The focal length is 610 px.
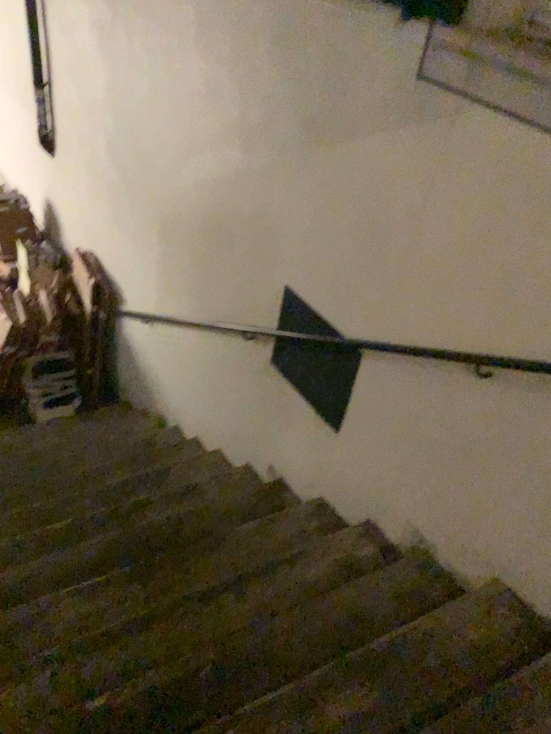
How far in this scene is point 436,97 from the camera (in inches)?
74.7

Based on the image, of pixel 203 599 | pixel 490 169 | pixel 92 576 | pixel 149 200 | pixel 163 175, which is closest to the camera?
pixel 490 169

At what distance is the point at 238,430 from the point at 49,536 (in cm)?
120

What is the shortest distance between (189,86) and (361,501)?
7.60ft

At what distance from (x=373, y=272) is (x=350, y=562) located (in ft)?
3.74

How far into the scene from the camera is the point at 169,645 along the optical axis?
2.03 meters

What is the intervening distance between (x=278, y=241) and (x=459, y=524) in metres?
1.49

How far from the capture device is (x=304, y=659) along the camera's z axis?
1952 mm

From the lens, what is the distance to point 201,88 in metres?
3.13

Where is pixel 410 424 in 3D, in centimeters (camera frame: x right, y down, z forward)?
(53, 26, 238)

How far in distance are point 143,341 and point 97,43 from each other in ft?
7.04

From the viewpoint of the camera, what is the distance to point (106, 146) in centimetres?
457

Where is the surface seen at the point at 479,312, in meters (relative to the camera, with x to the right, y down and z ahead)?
(0.66, -0.15, 1.97)

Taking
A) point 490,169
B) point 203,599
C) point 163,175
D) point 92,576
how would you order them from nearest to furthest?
point 490,169 → point 203,599 → point 92,576 → point 163,175

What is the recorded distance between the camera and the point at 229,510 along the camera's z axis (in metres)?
2.99

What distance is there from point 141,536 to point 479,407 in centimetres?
162

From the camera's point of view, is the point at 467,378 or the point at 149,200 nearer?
the point at 467,378

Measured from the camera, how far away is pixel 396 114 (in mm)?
2055

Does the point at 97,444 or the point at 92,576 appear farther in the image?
the point at 97,444

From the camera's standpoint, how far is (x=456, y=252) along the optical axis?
1983 millimetres

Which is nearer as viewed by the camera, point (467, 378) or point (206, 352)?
point (467, 378)

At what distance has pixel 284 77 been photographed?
99.2 inches

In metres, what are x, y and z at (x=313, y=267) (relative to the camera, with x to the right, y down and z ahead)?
(0.17, -0.41, 2.69)
